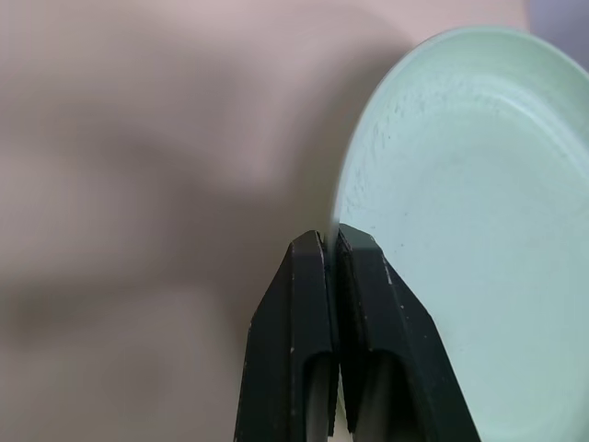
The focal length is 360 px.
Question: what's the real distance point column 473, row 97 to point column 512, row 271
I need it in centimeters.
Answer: In the real scene, point column 473, row 97 and point column 512, row 271 are separated by 7.4 cm, point to point.

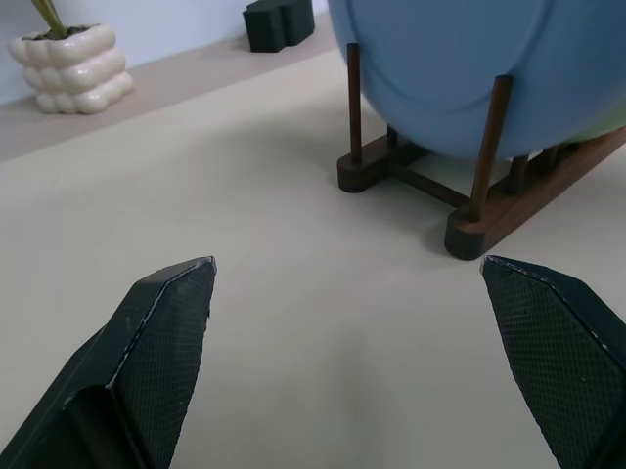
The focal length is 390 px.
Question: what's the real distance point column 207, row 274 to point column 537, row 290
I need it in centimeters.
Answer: In the real scene, point column 207, row 274 and point column 537, row 290 are separated by 7.5 cm, point to point.

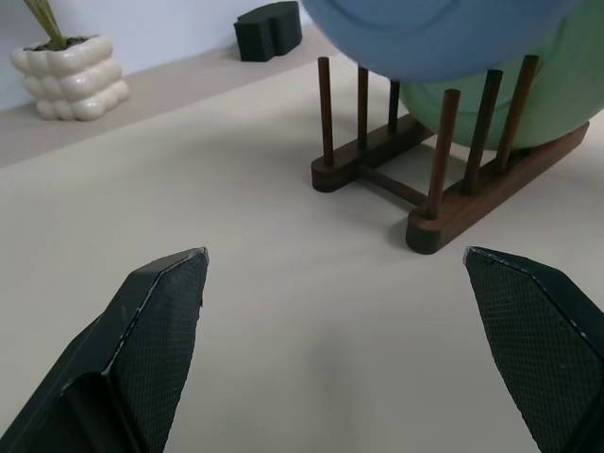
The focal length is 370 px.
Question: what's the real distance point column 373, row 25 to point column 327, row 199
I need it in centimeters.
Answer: In the real scene, point column 373, row 25 and point column 327, row 199 are separated by 12.3 cm, point to point.

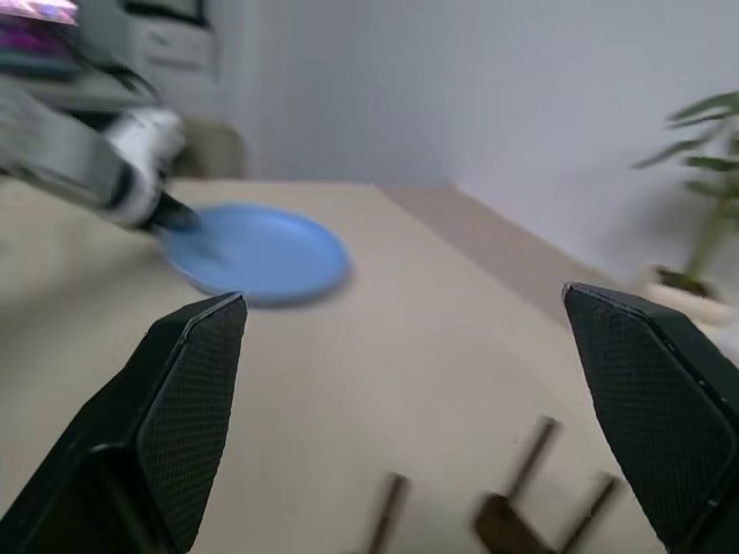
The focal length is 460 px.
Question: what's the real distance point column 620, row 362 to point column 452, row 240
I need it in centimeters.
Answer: In the real scene, point column 620, row 362 and point column 452, row 240 are separated by 60.1 cm, point to point.

